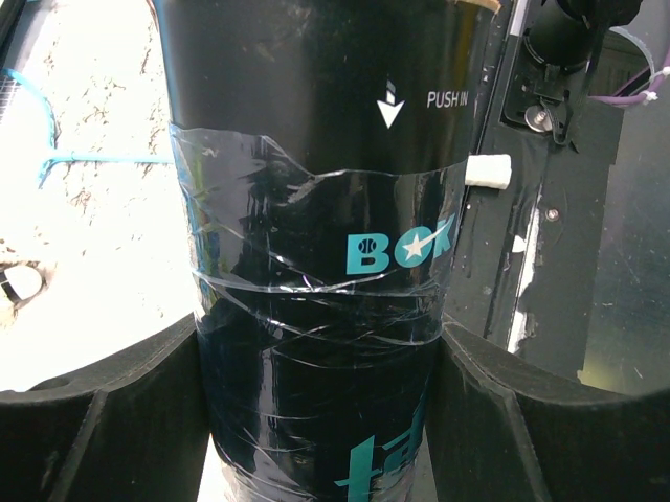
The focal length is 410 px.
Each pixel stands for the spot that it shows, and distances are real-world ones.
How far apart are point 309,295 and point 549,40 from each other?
1.380 ft

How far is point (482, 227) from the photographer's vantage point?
0.368 metres

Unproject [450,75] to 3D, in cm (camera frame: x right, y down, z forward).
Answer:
(1.8, -2.9, 6.5)

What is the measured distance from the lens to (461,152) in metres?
0.076

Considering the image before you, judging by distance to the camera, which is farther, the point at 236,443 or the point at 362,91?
the point at 236,443

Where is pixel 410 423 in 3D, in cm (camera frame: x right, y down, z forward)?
(1.8, 4.1, 9.9)

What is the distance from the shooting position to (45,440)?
5.4 cm

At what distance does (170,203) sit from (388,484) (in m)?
0.323

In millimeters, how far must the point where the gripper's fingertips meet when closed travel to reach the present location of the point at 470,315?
231

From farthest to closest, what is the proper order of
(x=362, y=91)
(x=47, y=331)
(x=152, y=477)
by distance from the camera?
1. (x=47, y=331)
2. (x=152, y=477)
3. (x=362, y=91)

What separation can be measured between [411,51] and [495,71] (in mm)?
419

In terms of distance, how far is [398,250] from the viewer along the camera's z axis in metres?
0.074

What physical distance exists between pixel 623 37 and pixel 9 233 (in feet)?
2.069

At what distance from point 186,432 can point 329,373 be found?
0.153ft

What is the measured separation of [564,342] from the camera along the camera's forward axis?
336mm

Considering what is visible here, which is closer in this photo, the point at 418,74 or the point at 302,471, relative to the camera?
the point at 418,74

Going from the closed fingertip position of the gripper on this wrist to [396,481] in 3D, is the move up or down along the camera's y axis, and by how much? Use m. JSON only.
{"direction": "down", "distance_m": 0.041}

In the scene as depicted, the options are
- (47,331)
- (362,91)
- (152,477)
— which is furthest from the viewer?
(47,331)

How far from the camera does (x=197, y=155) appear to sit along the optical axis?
0.072 meters

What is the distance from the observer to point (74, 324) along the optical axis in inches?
13.05

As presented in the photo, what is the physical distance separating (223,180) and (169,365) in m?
0.046

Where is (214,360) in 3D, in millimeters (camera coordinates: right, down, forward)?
(-29, 24, 94)

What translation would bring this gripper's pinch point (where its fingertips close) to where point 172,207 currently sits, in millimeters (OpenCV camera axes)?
(-140, -62, 213)

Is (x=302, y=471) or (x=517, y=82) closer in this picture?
(x=302, y=471)

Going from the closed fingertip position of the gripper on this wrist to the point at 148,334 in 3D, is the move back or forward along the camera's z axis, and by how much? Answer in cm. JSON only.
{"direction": "forward", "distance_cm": 18.2}

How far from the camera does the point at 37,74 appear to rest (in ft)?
1.301

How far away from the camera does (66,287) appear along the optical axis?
340 millimetres
